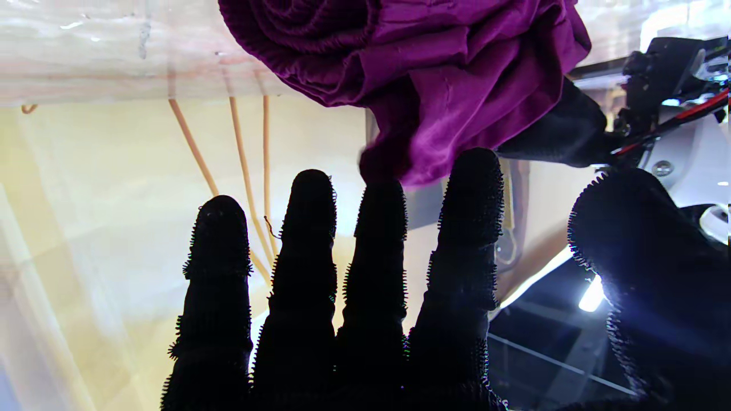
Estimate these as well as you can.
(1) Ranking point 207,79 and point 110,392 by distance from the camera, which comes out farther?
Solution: Point 110,392.
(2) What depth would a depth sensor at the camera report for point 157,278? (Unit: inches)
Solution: About 20.6 inches.
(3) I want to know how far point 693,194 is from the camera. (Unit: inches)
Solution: About 8.4 inches.
